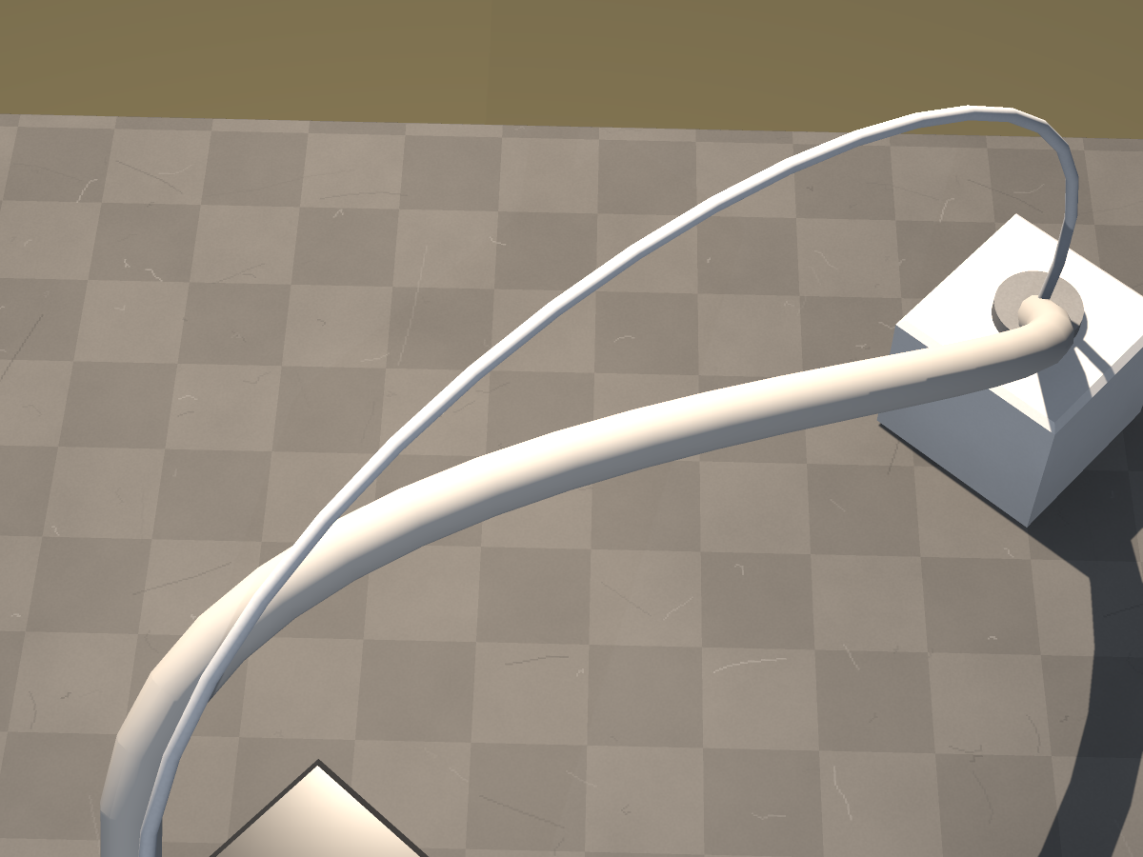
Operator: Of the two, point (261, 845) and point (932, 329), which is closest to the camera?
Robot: point (261, 845)
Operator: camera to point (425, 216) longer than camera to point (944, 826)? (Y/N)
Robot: Y
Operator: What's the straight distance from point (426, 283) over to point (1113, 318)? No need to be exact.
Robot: 22 cm
